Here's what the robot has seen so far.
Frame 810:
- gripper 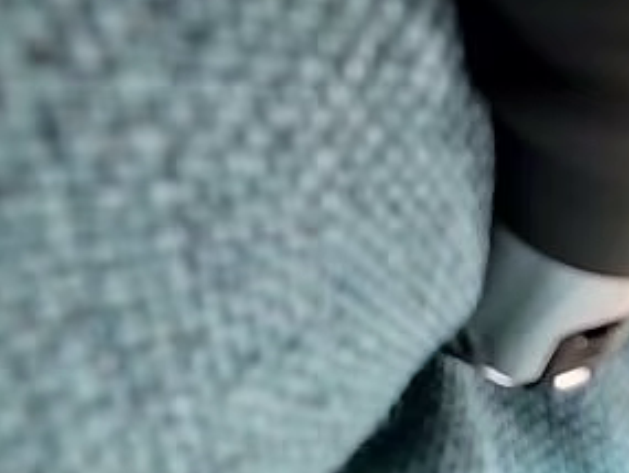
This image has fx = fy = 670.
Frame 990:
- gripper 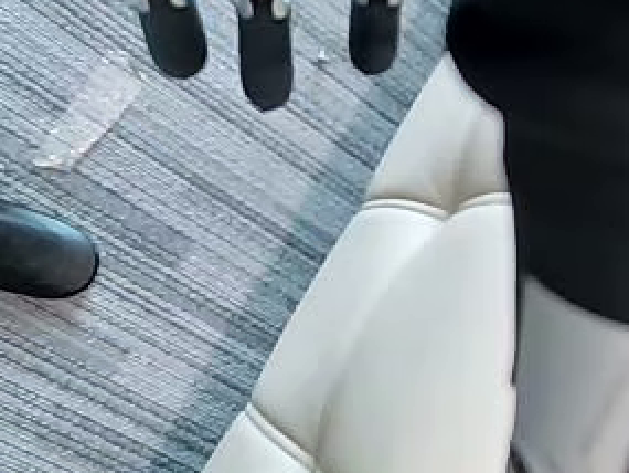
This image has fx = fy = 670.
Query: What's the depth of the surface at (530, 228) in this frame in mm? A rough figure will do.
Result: That's 66 millimetres.
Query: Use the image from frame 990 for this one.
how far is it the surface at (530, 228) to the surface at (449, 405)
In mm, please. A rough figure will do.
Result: That's roughly 298 millimetres.
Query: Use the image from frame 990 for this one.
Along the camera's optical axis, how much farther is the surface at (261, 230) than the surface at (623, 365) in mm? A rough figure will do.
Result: 594 millimetres farther.
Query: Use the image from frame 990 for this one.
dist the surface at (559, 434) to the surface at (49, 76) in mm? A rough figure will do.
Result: They're about 600 millimetres apart.
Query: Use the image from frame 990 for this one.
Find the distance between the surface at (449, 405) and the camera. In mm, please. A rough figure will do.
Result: Roughly 346 millimetres.
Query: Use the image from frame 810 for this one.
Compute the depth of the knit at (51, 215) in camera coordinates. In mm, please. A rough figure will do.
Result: Depth: 49 millimetres.
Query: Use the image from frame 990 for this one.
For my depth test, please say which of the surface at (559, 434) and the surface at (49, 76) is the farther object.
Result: The surface at (49, 76) is more distant.
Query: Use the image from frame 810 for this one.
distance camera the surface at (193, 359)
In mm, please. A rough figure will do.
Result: 57 millimetres or so.
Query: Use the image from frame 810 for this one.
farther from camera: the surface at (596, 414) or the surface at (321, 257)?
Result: The surface at (596, 414), it's more distant.
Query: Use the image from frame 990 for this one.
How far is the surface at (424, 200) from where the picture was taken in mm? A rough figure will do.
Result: It's 493 millimetres away.
